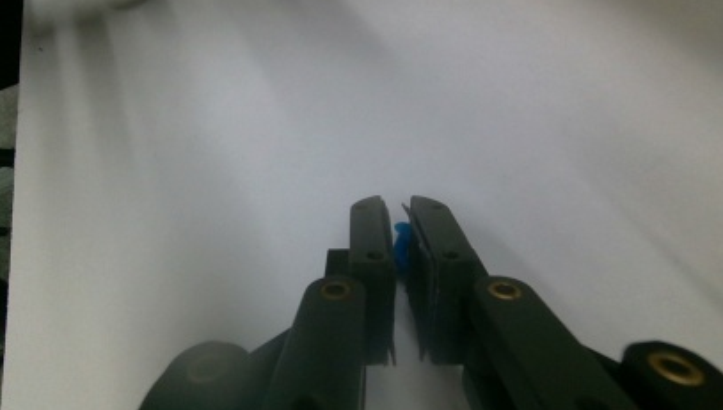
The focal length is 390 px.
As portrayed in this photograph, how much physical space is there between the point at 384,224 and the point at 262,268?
0.161 feet

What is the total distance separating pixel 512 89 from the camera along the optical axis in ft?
0.46

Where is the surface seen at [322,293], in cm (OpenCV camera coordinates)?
(-0.7, 1.5, 6.7)

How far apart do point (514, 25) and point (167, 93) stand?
0.476 ft

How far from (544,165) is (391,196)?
0.05m

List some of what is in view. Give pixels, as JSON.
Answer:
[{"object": "blue pin", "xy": [400, 238]}]

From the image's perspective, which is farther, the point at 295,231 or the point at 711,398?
the point at 295,231

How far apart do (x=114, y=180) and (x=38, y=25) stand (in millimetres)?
126

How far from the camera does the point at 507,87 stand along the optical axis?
5.49 inches

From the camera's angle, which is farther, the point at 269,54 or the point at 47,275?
the point at 269,54

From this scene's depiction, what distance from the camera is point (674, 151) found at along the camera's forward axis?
0.12 m

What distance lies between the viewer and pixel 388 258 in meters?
0.07

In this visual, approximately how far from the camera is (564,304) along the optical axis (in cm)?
10.1

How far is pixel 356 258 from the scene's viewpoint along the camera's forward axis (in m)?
0.07

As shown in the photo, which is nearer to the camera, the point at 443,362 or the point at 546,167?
the point at 443,362

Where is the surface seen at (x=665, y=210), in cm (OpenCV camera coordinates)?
(8.7, 0.2, 11.0)

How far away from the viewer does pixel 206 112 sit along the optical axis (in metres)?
0.15

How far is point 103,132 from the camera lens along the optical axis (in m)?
0.15
